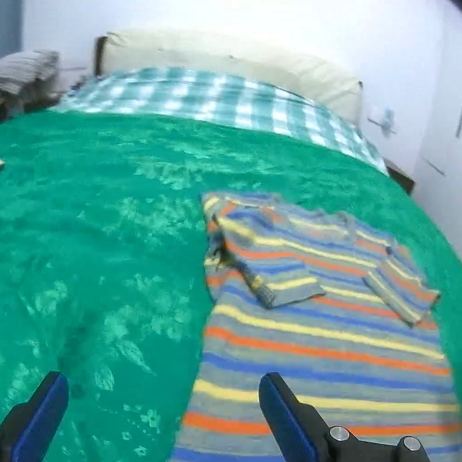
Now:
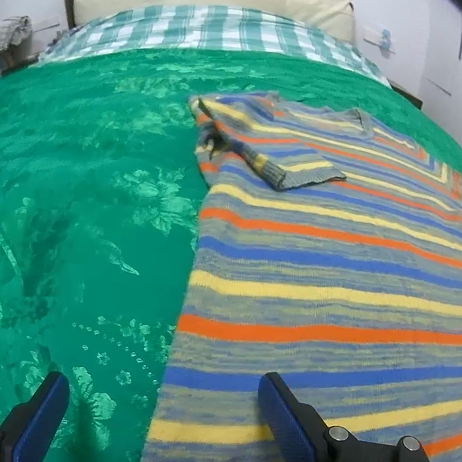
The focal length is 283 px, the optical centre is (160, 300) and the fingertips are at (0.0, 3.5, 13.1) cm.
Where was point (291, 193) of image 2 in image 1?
[277, 311]
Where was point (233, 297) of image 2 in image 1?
[225, 401]
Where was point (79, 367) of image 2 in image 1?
[107, 441]
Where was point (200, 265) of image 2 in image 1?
[202, 376]
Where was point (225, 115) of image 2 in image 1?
[233, 231]
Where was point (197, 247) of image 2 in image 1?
[201, 360]
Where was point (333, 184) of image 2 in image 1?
[313, 300]
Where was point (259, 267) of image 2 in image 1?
[246, 378]
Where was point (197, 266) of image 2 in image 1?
[200, 377]
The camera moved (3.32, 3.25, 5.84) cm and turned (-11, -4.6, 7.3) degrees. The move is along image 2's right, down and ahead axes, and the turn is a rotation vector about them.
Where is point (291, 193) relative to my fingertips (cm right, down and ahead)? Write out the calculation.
Match in image 1: (277, 311)
Lens distortion: too large to triangulate
Depth ≈ 21.0 cm
Right of the camera ≈ 11.2 cm
Down from the camera ≈ -9.1 cm
Offset = (right, down, depth) - fingertips = (11.2, -9.1, 21.0) - (0.0, 3.5, 13.1) = (11.2, -12.6, 7.9) cm
Would the fingertips close on that exact spot? no
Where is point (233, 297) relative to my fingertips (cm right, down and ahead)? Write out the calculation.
Match in image 1: (225, 401)
Lens distortion: too large to triangulate
Depth ≈ 16.0 cm
Right of the camera = (x - centre x) · depth / focal length = (233 - 160) · 16.0 / 283 = 4.1 cm
Down from the camera = (y - centre y) · depth / focal length = (297 - 300) · 16.0 / 283 = -0.2 cm
Offset = (right, down, depth) - fingertips = (4.1, -0.2, 16.0) - (0.0, 3.5, 13.1) = (4.1, -3.7, 2.9) cm
Would the fingertips close on that exact spot? no
